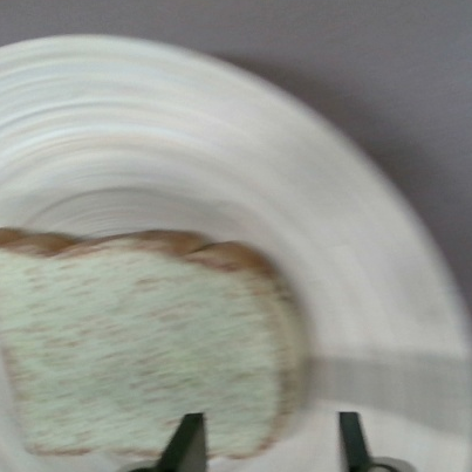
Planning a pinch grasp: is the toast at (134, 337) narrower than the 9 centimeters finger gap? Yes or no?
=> no
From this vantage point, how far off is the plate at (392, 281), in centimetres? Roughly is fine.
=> around 18 centimeters
